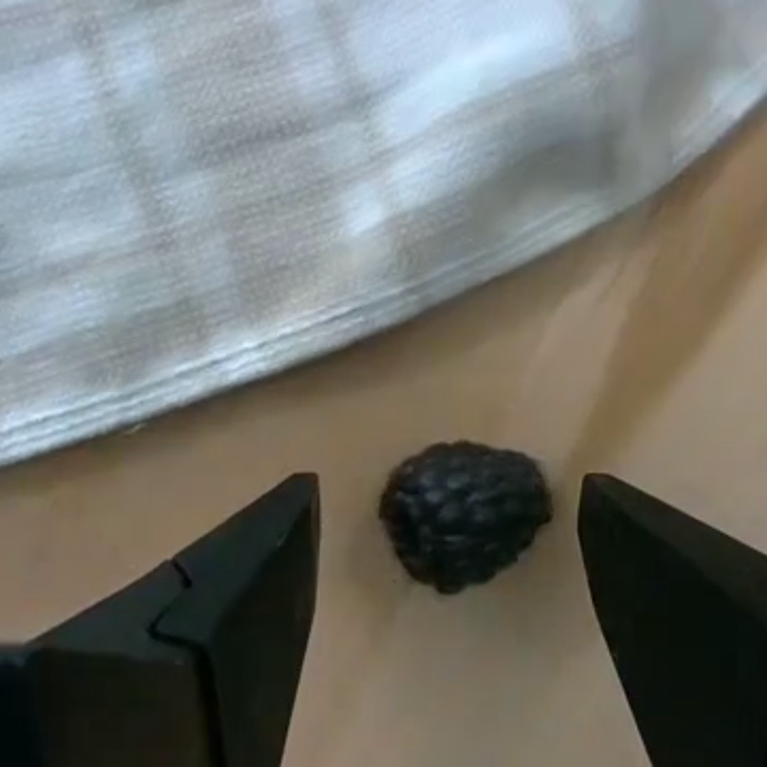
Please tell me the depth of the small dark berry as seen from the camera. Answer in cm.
I'd estimate 11.0 cm.
